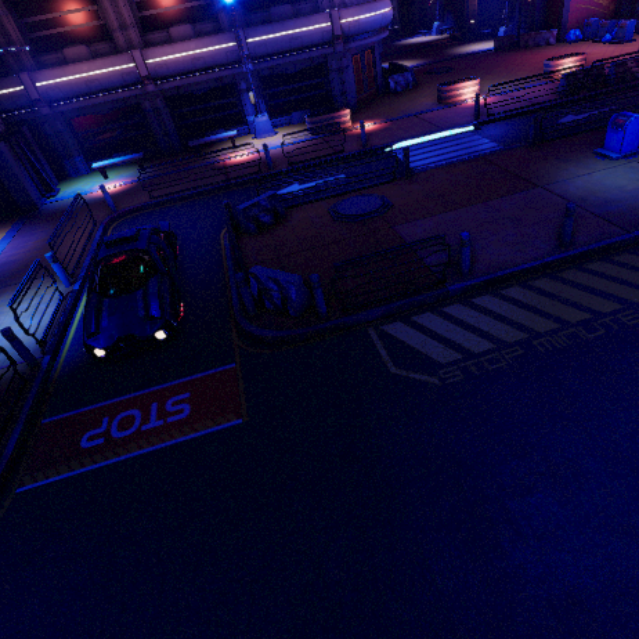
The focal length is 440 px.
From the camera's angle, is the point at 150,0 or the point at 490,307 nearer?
the point at 490,307

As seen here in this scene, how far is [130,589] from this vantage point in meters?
6.15

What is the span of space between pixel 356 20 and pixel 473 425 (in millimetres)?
23935

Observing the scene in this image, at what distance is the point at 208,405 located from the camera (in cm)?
898

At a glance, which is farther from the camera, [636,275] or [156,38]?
[156,38]

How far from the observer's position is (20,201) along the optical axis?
21.6 metres

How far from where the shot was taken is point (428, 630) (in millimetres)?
4880

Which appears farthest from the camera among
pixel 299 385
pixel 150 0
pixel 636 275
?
pixel 150 0

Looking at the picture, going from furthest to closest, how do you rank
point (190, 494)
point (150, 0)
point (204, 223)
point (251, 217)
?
1. point (150, 0)
2. point (204, 223)
3. point (251, 217)
4. point (190, 494)

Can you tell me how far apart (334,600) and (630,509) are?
4.19 metres

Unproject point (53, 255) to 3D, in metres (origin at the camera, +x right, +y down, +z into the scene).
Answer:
(-7.71, -1.77, 13.95)

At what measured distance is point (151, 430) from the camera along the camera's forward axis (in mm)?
8723

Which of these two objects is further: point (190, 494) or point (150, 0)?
point (150, 0)

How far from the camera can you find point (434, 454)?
6883 millimetres

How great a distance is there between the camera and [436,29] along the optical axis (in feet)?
157

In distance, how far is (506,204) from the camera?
13.4 metres

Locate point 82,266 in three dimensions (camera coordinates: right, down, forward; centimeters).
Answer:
(-772, -164, 1557)

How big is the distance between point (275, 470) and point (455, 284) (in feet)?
19.9

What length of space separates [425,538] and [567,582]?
5.96ft

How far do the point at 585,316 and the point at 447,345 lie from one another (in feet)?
9.72

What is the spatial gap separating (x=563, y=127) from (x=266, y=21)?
1561 cm

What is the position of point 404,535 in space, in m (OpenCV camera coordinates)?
(1.21, 3.07, 5.89)

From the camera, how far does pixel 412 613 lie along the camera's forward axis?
5.06 m
